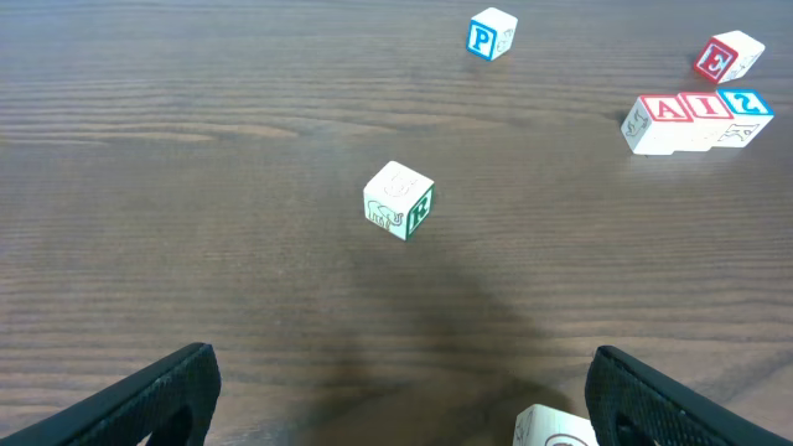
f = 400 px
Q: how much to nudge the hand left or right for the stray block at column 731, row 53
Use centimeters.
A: right by 27.5cm
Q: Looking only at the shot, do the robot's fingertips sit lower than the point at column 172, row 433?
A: no
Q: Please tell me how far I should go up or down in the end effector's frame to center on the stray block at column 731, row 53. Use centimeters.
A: up by 5.3cm
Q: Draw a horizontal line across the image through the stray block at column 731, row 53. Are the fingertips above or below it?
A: below
